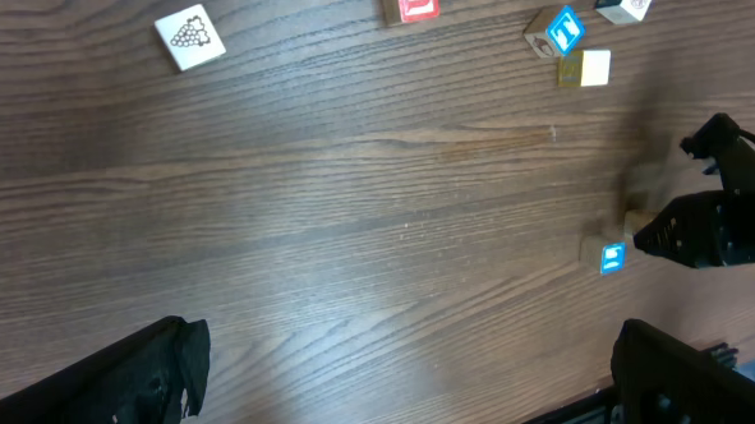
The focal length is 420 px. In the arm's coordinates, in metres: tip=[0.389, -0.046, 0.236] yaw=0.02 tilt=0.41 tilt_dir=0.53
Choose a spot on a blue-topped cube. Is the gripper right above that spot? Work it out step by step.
Blue-topped cube: pixel (555, 30)
Spot straight below the gripper: (276, 160)
Gap right in the picture ≈ 0.223 m
Gap up in the picture ≈ 0.104 m
Picture right, in the arm's axes = (cos(yaw), sin(yaw)) = (cos(0.02), sin(0.02)) = (1.000, 0.020)
Picture up, in the arm's axes = (-sin(yaw), cos(yaw)) = (-0.020, 1.000)
Move = gap right · picture right + gap up · picture up = 0.223 · (1.000, 0.020) + 0.104 · (-0.020, 1.000) = (0.221, 0.108) m
Target = tip + move = (0.389, -0.046) + (0.221, 0.108) = (0.610, 0.062) m
Distance to move = √(0.221² + 0.108²) = 0.246 m
Lined up (within 0.02 m)? 0.246 ≥ 0.02, so no
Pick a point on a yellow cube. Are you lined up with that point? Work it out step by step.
Yellow cube: pixel (584, 72)
Spot straight below the gripper: (276, 160)
Gap right in the picture ≈ 0.259 m
Gap up in the picture ≈ 0.071 m
Picture right, in the arm's axes = (cos(yaw), sin(yaw)) = (cos(0.02), sin(0.02)) = (1.000, 0.020)
Picture up, in the arm's axes = (-sin(yaw), cos(yaw)) = (-0.020, 1.000)
Move = gap right · picture right + gap up · picture up = 0.259 · (1.000, 0.020) + 0.071 · (-0.020, 1.000) = (0.258, 0.076) m
Target = tip + move = (0.389, -0.046) + (0.258, 0.076) = (0.647, 0.030) m
Distance to move = √(0.258² + 0.076²) = 0.269 m
Lined up (within 0.02 m)? 0.269 ≥ 0.02, so no
